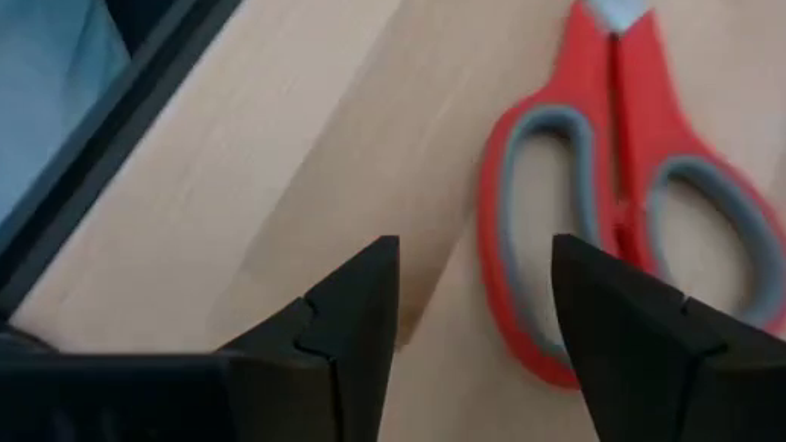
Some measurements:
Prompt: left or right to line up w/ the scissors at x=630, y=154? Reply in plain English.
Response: Right, I think.

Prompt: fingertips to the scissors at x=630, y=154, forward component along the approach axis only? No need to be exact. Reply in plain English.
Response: That'd be 23 mm.

